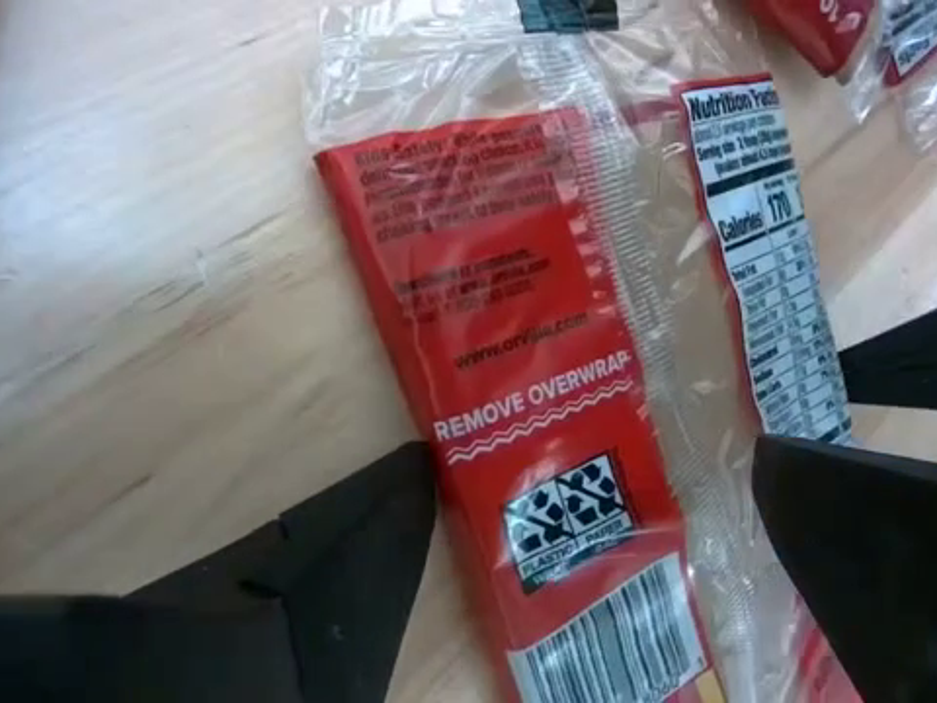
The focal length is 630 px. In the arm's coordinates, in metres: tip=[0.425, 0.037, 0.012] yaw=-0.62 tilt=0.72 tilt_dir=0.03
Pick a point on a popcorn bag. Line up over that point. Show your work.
Popcorn bag: at (570, 372)
Where the gripper would land: (587, 467)
Offset right in the image: about -0.006 m
Offset up in the image: about 0.017 m
Image right, in the arm's axes = (cos(yaw), sin(yaw)) = (cos(-0.62), sin(-0.62)) = (0.814, -0.581)
Image up, in the arm's axes = (-sin(yaw), cos(yaw)) = (0.581, 0.814)
Move = offset right * image right + offset up * image up = -0.006 * (0.814, -0.581) + 0.017 * (0.581, 0.814) = (0.005, 0.017) m
Goal = tip + move = (0.425, 0.037) + (0.005, 0.017) = (0.430, 0.054) m
Distance to move = sqrt(0.005^2 + 0.017^2) = 0.018 m
Lined up before the move (within 0.02 m)? 0.018 < 0.02, so yes
